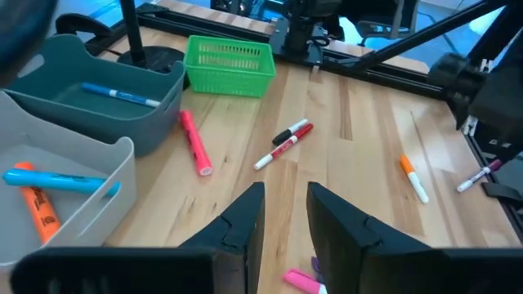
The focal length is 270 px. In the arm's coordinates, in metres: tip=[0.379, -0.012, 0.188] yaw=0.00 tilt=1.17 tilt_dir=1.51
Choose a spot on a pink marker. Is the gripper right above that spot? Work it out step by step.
Pink marker: pixel (204, 167)
Where the gripper would land: below the picture
Error right in the picture ≈ -0.066 m
Error up in the picture ≈ 0.169 m
Picture right, in the arm's axes = (cos(yaw), sin(yaw)) = (cos(0.00), sin(0.00)) = (1.000, 0.000)
Picture up, in the arm's axes = (-sin(yaw), cos(yaw)) = (0.000, 1.000)
Move = error right × picture right + error up × picture up = -0.066 × (1.000, 0.000) + 0.169 × (0.000, 1.000) = (-0.066, 0.169) m
Target = tip + move = (0.379, -0.012) + (-0.066, 0.169) = (0.313, 0.157) m
Length of the move = √((-0.066)² + 0.169²) = 0.181 m
Lined up (within 0.02 m)? 0.181 ≥ 0.02, so no
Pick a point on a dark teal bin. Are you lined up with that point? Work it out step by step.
Dark teal bin: pixel (104, 118)
Where the gripper would land: below the picture
Error right in the picture ≈ -0.173 m
Error up in the picture ≈ 0.166 m
Picture right, in the arm's axes = (cos(yaw), sin(yaw)) = (cos(0.00), sin(0.00)) = (1.000, 0.000)
Picture up, in the arm's axes = (-sin(yaw), cos(yaw)) = (0.000, 1.000)
Move = error right × picture right + error up × picture up = -0.173 × (1.000, 0.000) + 0.166 × (0.000, 1.000) = (-0.173, 0.166) m
Target = tip + move = (0.379, -0.012) + (-0.173, 0.166) = (0.206, 0.154) m
Length of the move = √((-0.173)² + 0.166²) = 0.240 m
Lined up (within 0.02 m)? 0.240 ≥ 0.02, so no
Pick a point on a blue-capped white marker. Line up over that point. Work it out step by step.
Blue-capped white marker: pixel (90, 86)
Where the gripper would land: below the picture
Error right in the picture ≈ -0.267 m
Error up in the picture ≈ 0.304 m
Picture right, in the arm's axes = (cos(yaw), sin(yaw)) = (cos(0.00), sin(0.00)) = (1.000, 0.000)
Picture up, in the arm's axes = (-sin(yaw), cos(yaw)) = (0.000, 1.000)
Move = error right × picture right + error up × picture up = -0.267 × (1.000, 0.000) + 0.304 × (0.000, 1.000) = (-0.267, 0.304) m
Target = tip + move = (0.379, -0.012) + (-0.267, 0.304) = (0.112, 0.292) m
Length of the move = √((-0.267)² + 0.304²) = 0.405 m
Lined up already (within 0.02 m)? 0.405 ≥ 0.02, so no
